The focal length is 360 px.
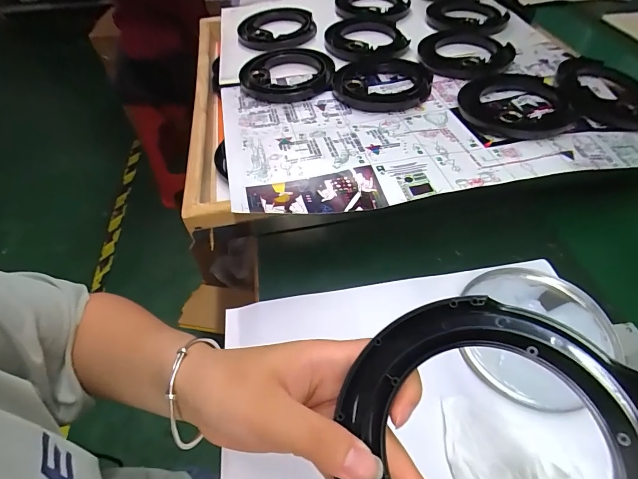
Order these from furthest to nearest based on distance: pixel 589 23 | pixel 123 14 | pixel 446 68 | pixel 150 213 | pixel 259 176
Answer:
pixel 150 213, pixel 123 14, pixel 589 23, pixel 446 68, pixel 259 176

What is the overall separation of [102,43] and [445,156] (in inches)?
54.39

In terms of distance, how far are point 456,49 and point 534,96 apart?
15.1 cm

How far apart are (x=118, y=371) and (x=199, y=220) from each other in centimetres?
16.6

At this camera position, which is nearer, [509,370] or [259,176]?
[509,370]

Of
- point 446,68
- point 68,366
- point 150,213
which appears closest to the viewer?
point 68,366

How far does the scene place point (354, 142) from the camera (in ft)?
1.365

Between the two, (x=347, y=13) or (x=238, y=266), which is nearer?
(x=347, y=13)

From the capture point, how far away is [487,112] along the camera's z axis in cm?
45.3

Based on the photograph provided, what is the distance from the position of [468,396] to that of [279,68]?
0.490 meters

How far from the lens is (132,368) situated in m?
0.252

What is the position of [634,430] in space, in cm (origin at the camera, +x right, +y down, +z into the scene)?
(11.9, 7.2, 13.5)

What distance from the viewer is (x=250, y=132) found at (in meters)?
0.437

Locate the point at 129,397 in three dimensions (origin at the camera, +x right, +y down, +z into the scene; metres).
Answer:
(-0.138, 0.115, 0.263)

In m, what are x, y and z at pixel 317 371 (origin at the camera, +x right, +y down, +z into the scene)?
(-0.001, 0.067, 0.184)

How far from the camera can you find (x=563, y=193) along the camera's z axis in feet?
1.425

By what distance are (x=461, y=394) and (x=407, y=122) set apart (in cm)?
30.6

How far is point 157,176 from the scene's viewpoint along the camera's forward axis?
1.449 metres

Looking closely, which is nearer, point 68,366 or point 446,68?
point 68,366

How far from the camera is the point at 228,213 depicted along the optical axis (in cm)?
37.9

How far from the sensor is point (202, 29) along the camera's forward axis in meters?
0.719

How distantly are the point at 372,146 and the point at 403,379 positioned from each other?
296 mm

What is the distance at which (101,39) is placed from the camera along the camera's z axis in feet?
4.167
